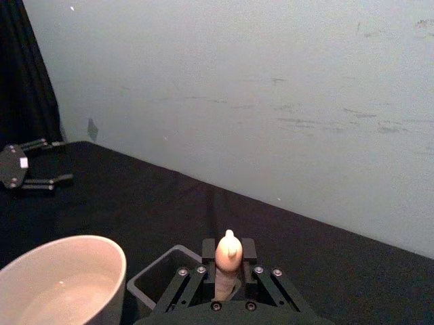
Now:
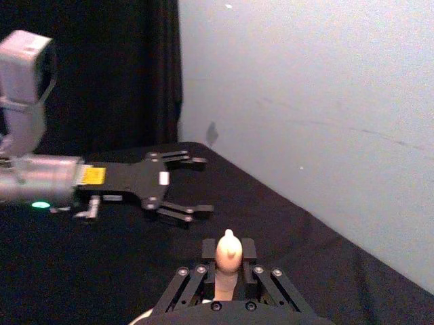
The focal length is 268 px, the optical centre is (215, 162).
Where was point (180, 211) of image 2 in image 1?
[42, 183]
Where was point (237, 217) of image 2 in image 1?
[119, 189]
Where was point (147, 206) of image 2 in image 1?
[10, 185]
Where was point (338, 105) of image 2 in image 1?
[174, 82]
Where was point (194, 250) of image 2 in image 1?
[79, 222]
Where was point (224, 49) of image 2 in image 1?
[81, 48]
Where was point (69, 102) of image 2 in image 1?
out of view
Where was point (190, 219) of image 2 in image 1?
[54, 187]
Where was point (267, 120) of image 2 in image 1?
[131, 105]
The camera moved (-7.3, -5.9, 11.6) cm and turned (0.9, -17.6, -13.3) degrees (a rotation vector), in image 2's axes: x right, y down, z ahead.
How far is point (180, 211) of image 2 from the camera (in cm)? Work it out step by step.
In image 1: (42, 183)
Lens distortion: small
Without the rotation = (42, 183) rotated by (-0.9, 17.6, 13.3) degrees = (141, 158)
Shift in y = 158 - 211 = -53 px
Pixels from centre = 158 - 162 = -4 px
Depth = (focal length * move down - pixels from centre * move ahead) / shift = (268 * (-5.9) - (-4) * 11.6) / (-53) = (-1581.2 - (-46.4)) / (-53) = -1534.8 / (-53) = 29.0 cm
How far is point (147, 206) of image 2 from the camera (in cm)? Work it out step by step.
In image 1: (10, 185)
Lens distortion: small
Without the rotation = (10, 185) rotated by (-0.9, 17.6, 13.3) degrees = (118, 154)
Shift in y = 154 - 206 = -52 px
Pixels from centre = 154 - 162 = -8 px
Depth = (focal length * move down - pixels from centre * move ahead) / shift = (268 * (-5.9) - (-8) * 11.6) / (-52) = (-1581.2 - (-92.8)) / (-52) = -1488.4 / (-52) = 28.6 cm
